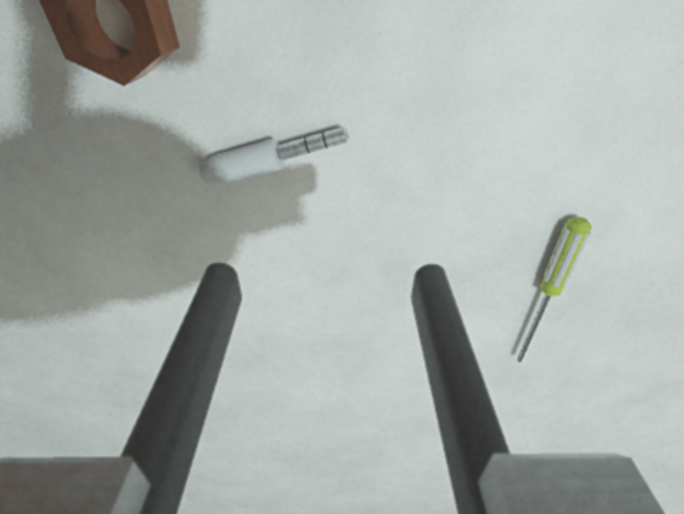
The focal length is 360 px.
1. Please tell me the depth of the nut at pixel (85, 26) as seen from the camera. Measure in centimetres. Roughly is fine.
12 centimeters
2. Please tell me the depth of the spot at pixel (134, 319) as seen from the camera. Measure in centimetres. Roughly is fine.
22 centimeters
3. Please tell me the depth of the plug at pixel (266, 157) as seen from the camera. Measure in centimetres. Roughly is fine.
14 centimeters
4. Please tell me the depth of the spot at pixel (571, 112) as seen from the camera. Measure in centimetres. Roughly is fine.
14 centimeters
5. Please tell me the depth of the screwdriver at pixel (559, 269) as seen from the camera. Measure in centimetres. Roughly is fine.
18 centimeters
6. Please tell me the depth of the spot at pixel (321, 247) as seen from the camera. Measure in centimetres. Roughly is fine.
19 centimeters
